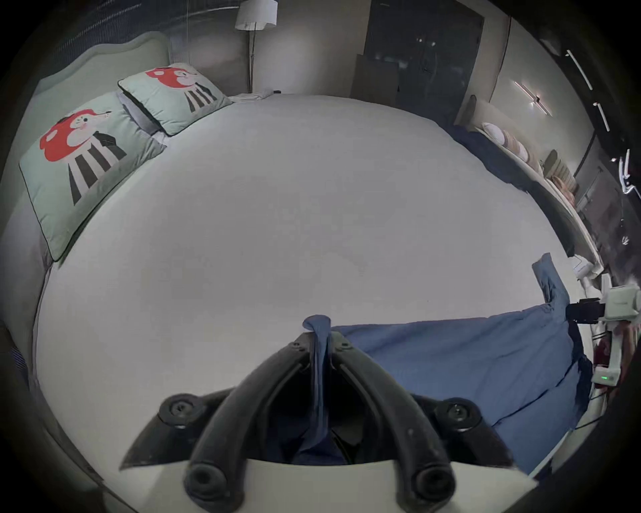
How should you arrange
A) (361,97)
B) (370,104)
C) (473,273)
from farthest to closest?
(361,97) > (370,104) > (473,273)

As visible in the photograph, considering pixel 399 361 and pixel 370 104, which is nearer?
pixel 399 361

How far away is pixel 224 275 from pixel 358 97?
1699 millimetres

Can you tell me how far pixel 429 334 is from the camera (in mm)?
146

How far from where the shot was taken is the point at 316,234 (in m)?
0.21

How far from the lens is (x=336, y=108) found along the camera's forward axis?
0.59 m

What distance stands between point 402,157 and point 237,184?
1.123 feet

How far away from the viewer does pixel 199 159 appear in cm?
31.1

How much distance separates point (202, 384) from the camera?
0.385ft

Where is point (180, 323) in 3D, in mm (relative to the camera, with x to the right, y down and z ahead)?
(-135, 63, 144)

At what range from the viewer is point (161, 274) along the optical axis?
0.554 ft

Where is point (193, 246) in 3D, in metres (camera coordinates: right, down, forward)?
(-0.150, -0.013, 0.193)

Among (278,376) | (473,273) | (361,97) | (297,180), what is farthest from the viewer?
(361,97)

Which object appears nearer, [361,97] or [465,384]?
[465,384]

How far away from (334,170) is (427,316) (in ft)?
0.84

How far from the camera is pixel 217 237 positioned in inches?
7.96

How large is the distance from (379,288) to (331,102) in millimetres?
871

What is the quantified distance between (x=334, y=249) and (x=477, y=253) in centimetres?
21.9

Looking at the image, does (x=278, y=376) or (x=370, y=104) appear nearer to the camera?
(x=278, y=376)

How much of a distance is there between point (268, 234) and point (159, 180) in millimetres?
301

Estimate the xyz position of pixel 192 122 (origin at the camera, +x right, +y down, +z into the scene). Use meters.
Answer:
(-0.472, -0.500, 0.481)

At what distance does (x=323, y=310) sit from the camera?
6.51 inches

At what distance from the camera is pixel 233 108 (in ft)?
1.89
